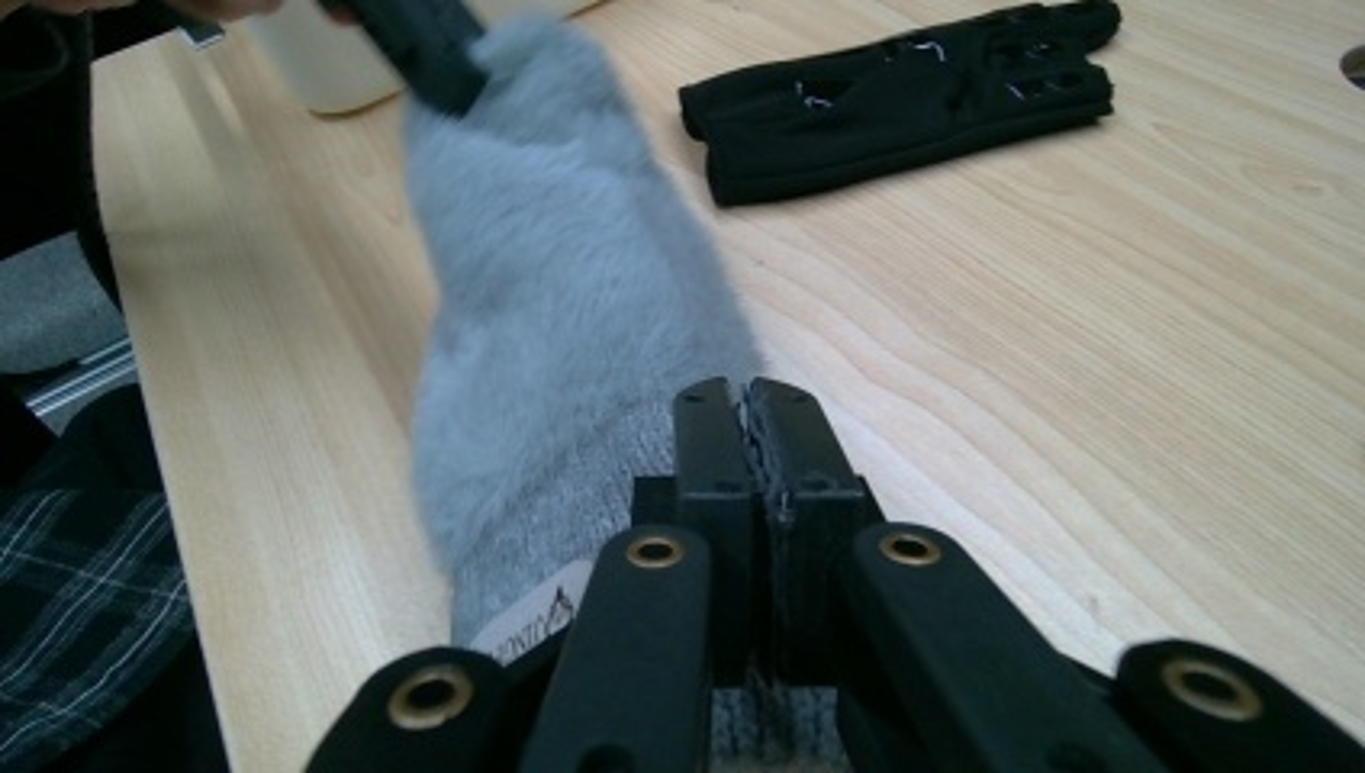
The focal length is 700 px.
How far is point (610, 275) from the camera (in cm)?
17.8
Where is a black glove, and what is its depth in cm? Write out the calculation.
Pixel: (812, 124)
Opposite edges: (709, 146), (1086, 61)
Apparent size = √((1086 − 709)² + (146 − 61)²) = 386 px
Real size ≈ 17.6 cm
Distance = focal length × real size / apparent size = 700 × 17.6 / 386 = 31.9 cm
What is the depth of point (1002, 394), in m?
0.234
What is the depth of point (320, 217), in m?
0.335
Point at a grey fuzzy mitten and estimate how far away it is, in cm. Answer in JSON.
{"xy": [590, 320], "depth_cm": 17.3}
